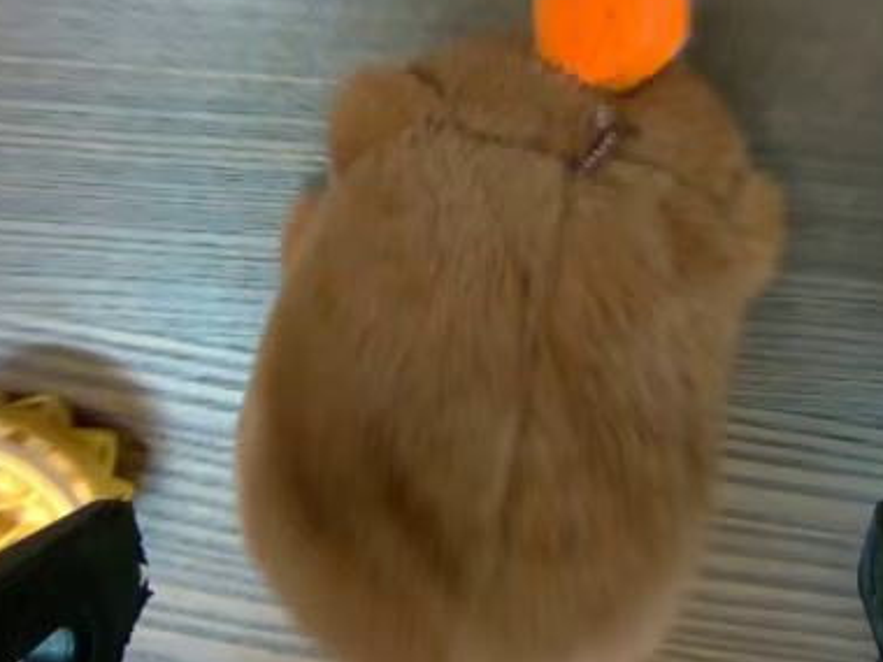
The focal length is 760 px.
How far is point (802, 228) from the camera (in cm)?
16.1
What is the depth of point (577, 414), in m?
0.094
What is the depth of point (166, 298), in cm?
17.2
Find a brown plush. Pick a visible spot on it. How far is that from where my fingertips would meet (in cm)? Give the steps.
Where the fingertips would meet: pixel (499, 538), depth ≈ 9.5 cm
Brown plush: pixel (533, 245), depth ≈ 9.6 cm
Forward = object depth - fingertip depth = 9.6 - 9.5 = 0.1 cm
Right of the fingertips ≈ 0.4 cm
Down from the fingertips ≈ -3.7 cm
Straight-line distance = √(forward² + right² + down²) = √(0.1² + 0.4² + (-3.7)²) = 3.7 cm
